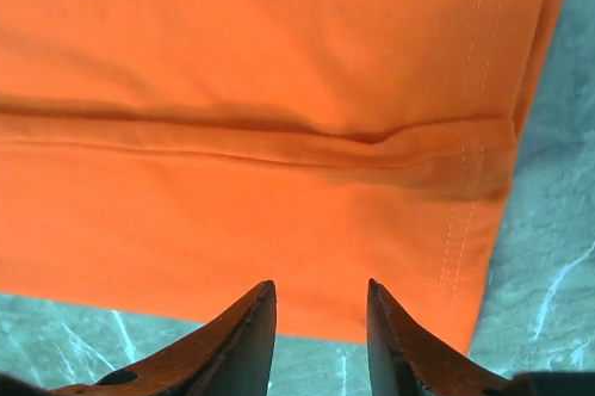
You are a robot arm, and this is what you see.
how far sideways is the orange cloth at (x=181, y=129) from the tool tip
Round it. Tell me briefly. Roughly 0.05 meters left for the orange cloth at (x=181, y=129).
Report the distance the orange cloth at (x=181, y=129) lies ahead of the fingertips along the gripper's heading. Round it. Tell me briefly. Still 0.06 meters.
